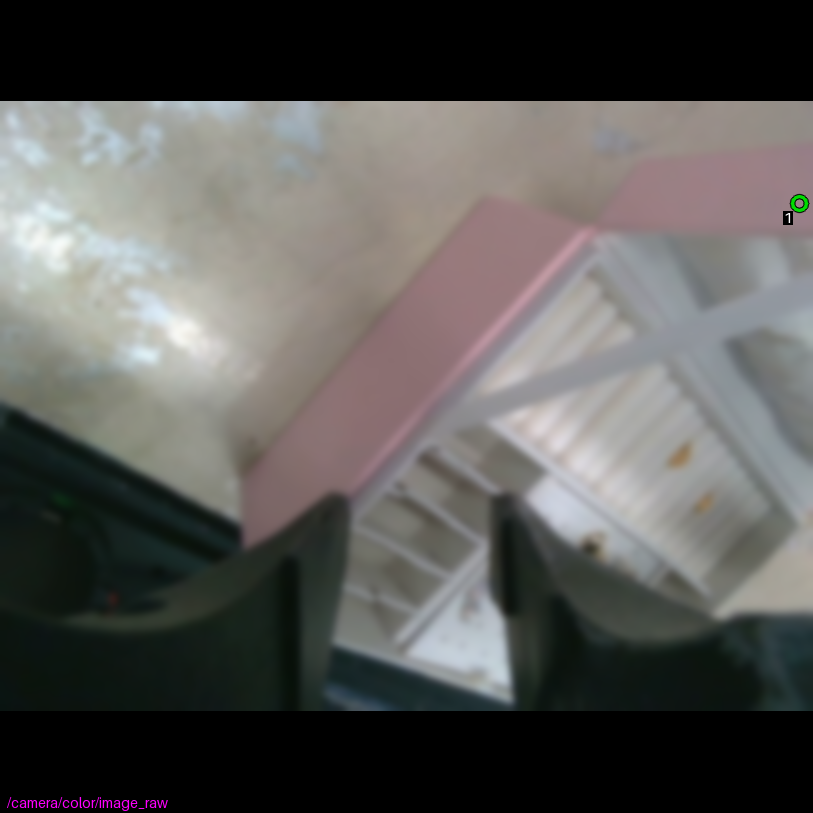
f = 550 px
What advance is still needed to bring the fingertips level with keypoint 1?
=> 0.032 m.
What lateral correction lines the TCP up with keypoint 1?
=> 0.083 m to the right.
